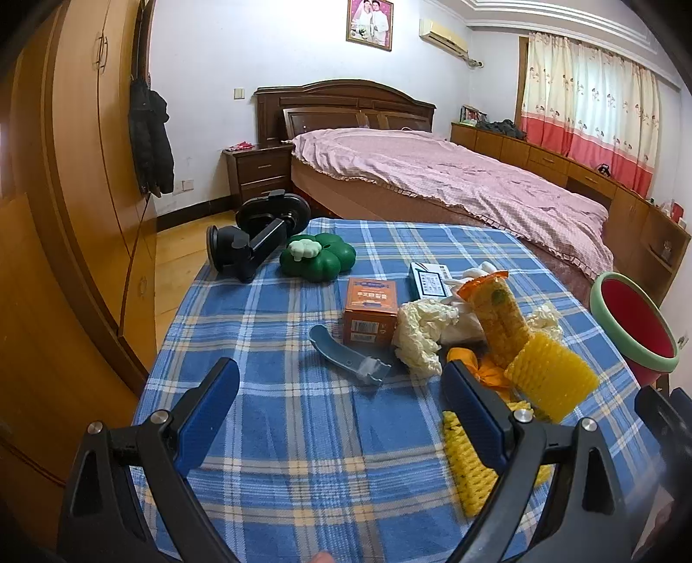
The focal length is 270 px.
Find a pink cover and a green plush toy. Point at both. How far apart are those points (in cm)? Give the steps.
Pink cover: pixel (517, 208), depth ≈ 76.1 cm
Green plush toy: pixel (320, 257), depth ≈ 31.0 cm
Gap across the image ≈ 68.7 cm
Depth gap = 76.1 - 31.0 = 45.1 cm
Total distance = √(gap across the image² + depth gap²) = √(68.7² + 45.1²) = 82.2 cm
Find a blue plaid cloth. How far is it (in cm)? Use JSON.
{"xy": [318, 460], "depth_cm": 15.4}
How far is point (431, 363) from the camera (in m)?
0.194
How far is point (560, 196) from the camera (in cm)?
115.5
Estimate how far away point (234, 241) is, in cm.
28.5
